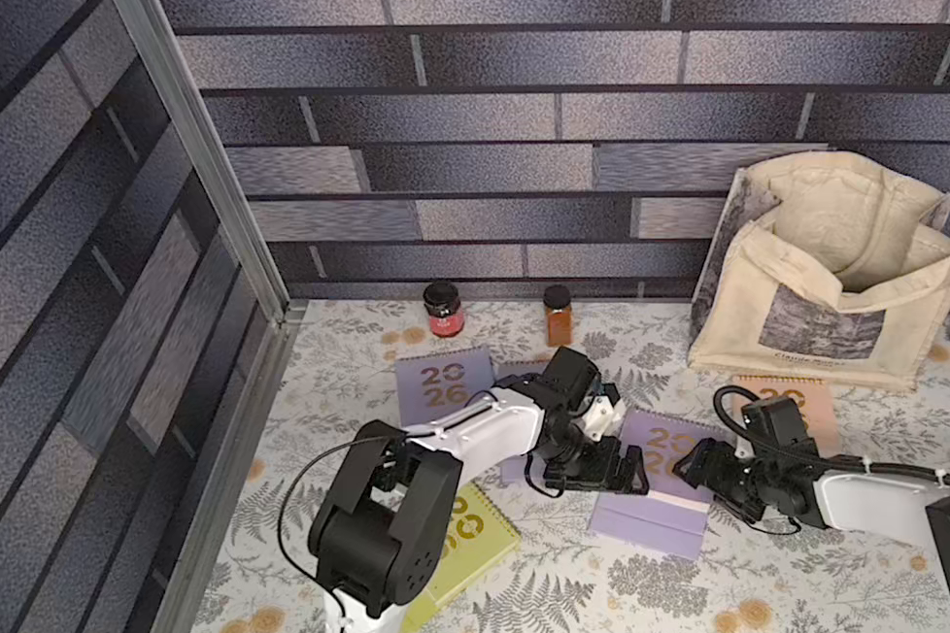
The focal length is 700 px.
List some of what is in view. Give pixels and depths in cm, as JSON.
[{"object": "beige canvas tote bag", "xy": [844, 267], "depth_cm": 112.2}, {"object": "red-labelled dark jar", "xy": [444, 310], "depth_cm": 113.0}]
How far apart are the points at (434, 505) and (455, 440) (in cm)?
7.5
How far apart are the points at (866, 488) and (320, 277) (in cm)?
96.8
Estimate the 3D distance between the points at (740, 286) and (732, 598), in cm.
43.4
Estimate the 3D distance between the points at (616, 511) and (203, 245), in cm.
72.8
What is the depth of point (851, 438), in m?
1.062
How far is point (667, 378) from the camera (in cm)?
113.4
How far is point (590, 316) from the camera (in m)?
1.219
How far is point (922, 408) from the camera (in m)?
1.096
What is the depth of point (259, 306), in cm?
124.9
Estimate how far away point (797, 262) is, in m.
0.956
